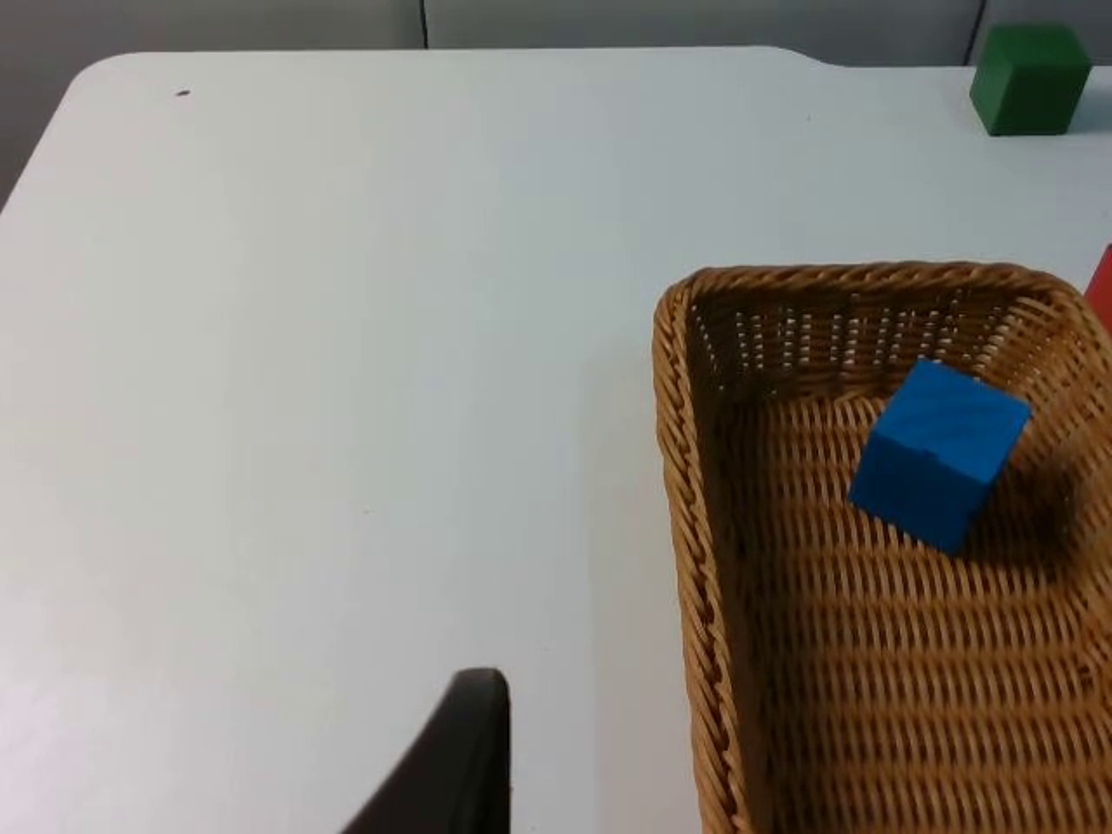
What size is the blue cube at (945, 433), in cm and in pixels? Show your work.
Actual size ≈ 7.0 cm
Opposite edges: (897, 525), (974, 379)
Size in the image = sqrt((974 - 897)^2 + (525 - 379)^2) = 165 px
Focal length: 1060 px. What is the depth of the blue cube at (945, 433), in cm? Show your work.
Distance from the camera = focal length * actual size / size in the image = 1060 * 7.0 / 165 = 45.0 cm
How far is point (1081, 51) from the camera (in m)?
0.66
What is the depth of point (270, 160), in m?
0.68
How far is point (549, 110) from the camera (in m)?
0.71
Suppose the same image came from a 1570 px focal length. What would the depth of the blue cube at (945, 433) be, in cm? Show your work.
Distance from the camera = focal length * actual size / size in the image = 1570 * 7.0 / 165 = 66.6 cm
